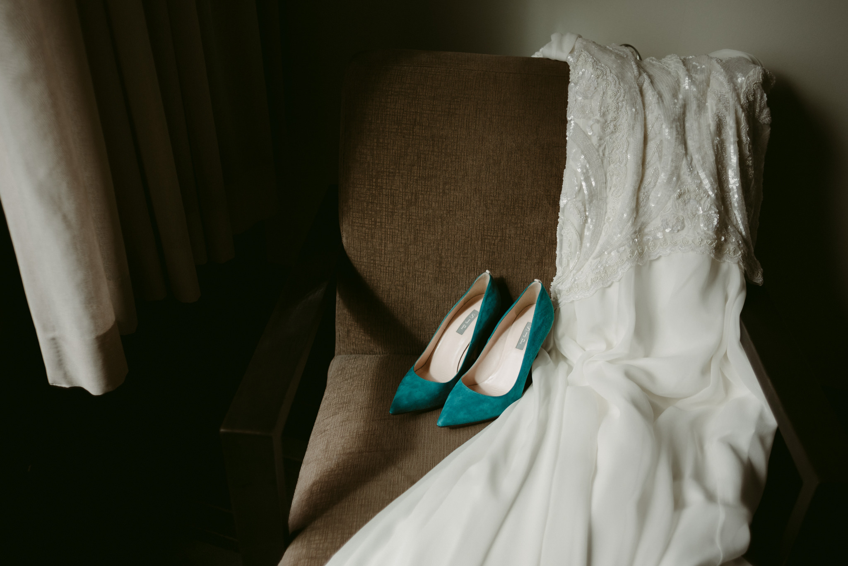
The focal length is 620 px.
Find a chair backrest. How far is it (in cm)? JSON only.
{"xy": [443, 187], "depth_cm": 81.1}
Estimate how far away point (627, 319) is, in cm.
73.9
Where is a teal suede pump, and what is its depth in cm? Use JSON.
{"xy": [501, 362], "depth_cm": 85.4}
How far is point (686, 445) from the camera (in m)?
0.66
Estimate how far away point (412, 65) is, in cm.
80.4
